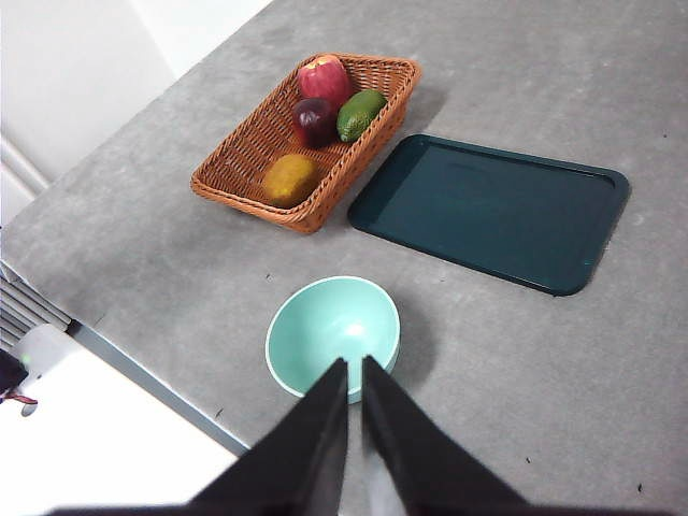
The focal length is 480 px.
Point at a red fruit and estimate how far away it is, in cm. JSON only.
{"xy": [324, 80], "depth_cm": 63.7}
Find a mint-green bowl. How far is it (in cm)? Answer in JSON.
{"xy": [342, 316], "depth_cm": 45.7}
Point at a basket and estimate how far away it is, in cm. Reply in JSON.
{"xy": [230, 174], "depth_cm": 62.3}
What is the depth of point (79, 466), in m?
0.46
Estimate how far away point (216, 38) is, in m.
1.28
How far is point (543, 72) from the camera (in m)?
0.64
